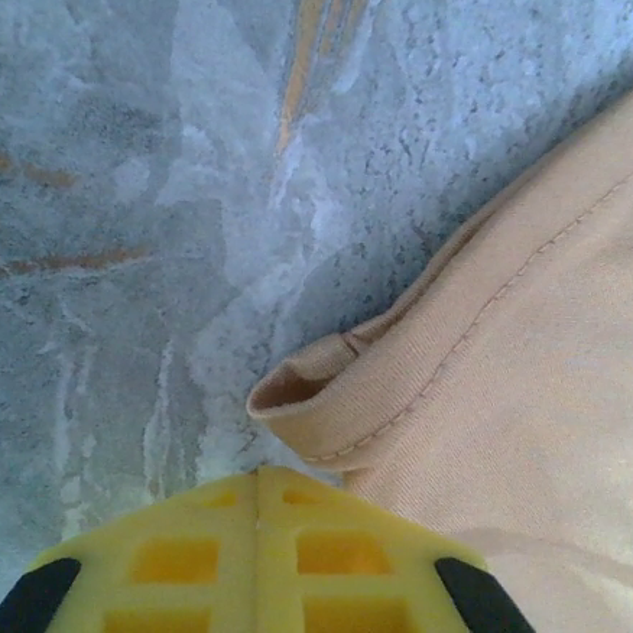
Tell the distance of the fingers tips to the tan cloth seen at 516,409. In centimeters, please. 5.0 centimeters.
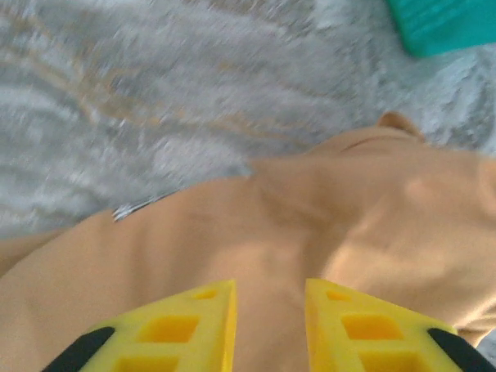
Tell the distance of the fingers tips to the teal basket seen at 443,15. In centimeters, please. 28.1 centimeters.
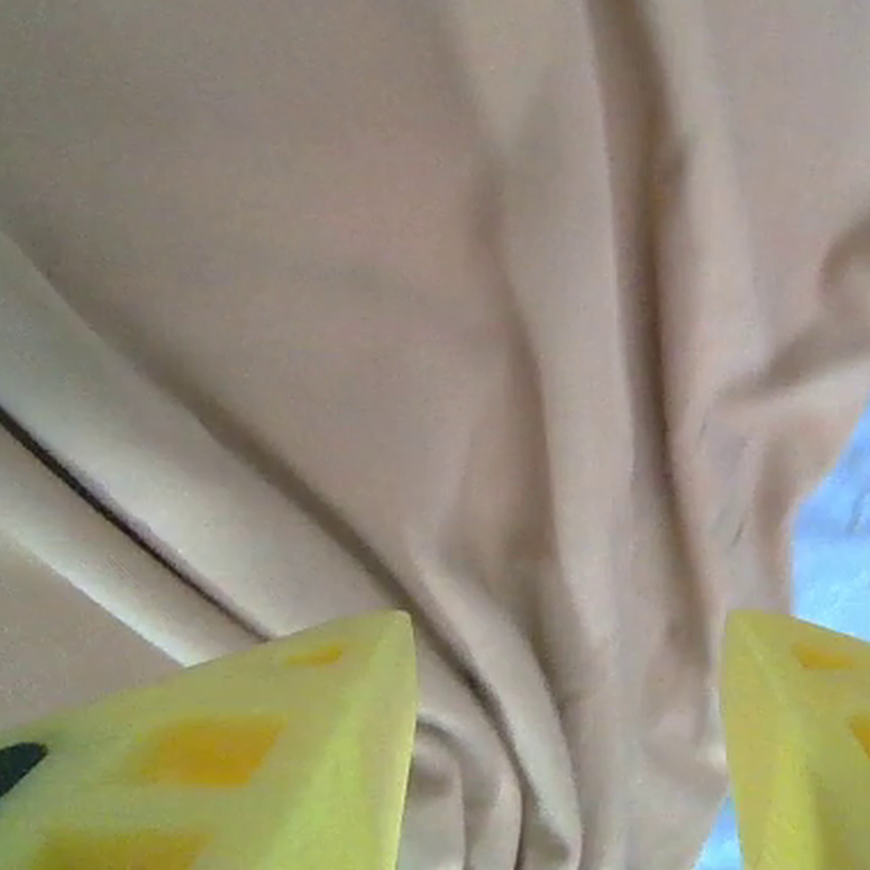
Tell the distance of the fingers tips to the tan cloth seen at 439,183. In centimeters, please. 9.5 centimeters.
